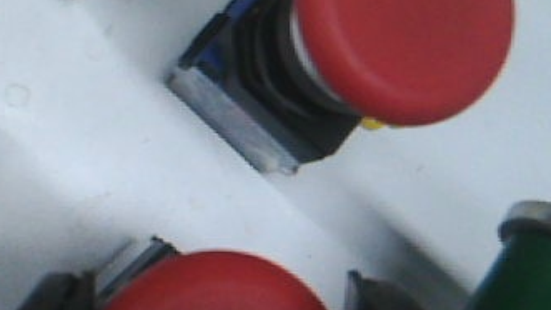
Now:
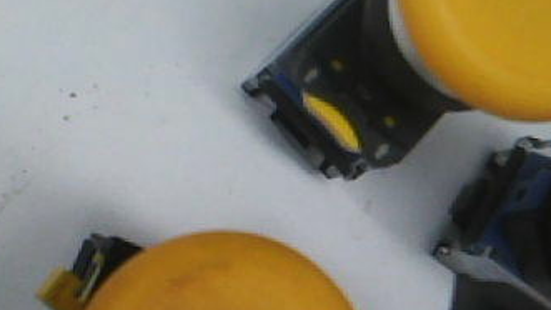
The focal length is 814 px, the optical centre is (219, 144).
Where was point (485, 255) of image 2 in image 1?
[193, 67]
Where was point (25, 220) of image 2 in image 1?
out of view
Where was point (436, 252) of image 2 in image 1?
[169, 80]
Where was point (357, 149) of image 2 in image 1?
out of view
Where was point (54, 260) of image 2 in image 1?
out of view
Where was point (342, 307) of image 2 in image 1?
out of view
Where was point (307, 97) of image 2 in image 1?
out of view
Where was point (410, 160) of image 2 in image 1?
out of view
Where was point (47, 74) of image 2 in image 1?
out of view
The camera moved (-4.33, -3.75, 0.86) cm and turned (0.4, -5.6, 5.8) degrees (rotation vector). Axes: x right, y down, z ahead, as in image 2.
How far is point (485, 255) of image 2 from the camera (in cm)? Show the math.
In image 1: (193, 67)
Lens distortion: small
Corrected for the turn = (193, 67) rotated by (-0.4, 5.6, -5.8) degrees = (265, 72)
Disparity in x = 265 - 485 = -220 px
Pixels from centre = 265 - 219 = 46 px
Depth = (focal length * move right - pixels from centre * move ahead) / disparity = (814 * (-4.33) - 46 * 0.86) / (-220) = (-3524.62 - 39.56) / (-220) = -3564.18 / (-220) = 16.2 cm
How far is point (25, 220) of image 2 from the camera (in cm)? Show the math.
In image 1: out of view, so can't triangulate
Depth: about 16.4 cm
